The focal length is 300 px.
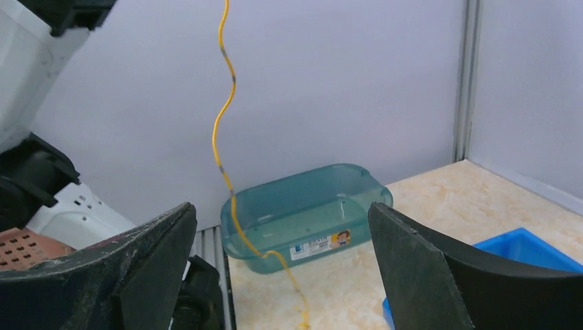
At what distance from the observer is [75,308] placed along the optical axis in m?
0.063

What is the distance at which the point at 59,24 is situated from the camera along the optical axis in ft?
0.838

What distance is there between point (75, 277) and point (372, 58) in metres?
0.749

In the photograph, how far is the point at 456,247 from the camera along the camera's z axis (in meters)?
0.089

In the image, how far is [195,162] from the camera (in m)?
0.696

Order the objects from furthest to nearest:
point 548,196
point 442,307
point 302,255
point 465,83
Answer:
point 465,83, point 548,196, point 302,255, point 442,307

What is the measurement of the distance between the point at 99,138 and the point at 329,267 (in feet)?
1.794

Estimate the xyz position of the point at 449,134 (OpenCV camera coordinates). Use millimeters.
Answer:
(462, -96, 867)

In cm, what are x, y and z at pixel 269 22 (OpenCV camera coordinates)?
(-4.7, -30.3, 62.0)

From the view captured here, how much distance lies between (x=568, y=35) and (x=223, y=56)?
674 millimetres

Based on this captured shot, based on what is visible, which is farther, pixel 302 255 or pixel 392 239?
pixel 302 255

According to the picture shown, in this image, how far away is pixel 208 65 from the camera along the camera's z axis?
621mm

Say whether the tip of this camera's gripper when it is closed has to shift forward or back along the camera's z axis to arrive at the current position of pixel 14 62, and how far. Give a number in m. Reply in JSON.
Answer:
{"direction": "forward", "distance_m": 0.124}

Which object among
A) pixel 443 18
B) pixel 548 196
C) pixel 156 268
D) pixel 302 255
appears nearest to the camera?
pixel 156 268

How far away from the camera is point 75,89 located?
0.572 metres

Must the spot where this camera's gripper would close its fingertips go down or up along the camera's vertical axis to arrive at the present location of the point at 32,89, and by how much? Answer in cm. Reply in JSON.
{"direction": "up", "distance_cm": 10.0}

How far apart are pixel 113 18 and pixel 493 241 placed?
2.445 feet

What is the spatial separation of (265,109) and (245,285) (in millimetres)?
385

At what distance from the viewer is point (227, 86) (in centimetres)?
64.8

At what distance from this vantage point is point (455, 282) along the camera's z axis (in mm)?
74

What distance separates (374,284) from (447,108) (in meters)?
0.557

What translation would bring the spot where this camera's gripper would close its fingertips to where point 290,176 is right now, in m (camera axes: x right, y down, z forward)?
(0.001, 0.004, 0.628)

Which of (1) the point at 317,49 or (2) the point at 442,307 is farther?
(1) the point at 317,49

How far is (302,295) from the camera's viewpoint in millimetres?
547

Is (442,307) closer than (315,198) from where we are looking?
Yes

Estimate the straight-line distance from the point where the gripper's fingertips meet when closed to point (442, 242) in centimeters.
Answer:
7.6

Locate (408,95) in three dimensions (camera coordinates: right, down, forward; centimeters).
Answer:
(30.8, -18.7, 78.0)
